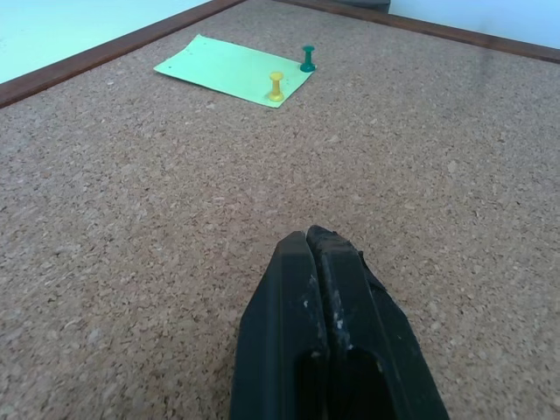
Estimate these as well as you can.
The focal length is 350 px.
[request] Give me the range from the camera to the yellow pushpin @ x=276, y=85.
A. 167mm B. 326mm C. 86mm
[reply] A. 167mm
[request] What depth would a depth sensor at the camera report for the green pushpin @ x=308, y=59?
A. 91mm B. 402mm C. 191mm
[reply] C. 191mm
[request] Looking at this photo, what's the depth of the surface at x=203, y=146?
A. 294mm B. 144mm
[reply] B. 144mm
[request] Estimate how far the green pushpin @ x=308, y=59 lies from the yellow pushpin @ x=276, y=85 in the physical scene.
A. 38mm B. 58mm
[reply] A. 38mm
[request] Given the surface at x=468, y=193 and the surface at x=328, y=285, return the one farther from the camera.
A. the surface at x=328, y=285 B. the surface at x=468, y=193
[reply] B. the surface at x=468, y=193
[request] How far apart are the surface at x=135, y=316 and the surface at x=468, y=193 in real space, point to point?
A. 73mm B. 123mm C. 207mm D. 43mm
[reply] B. 123mm
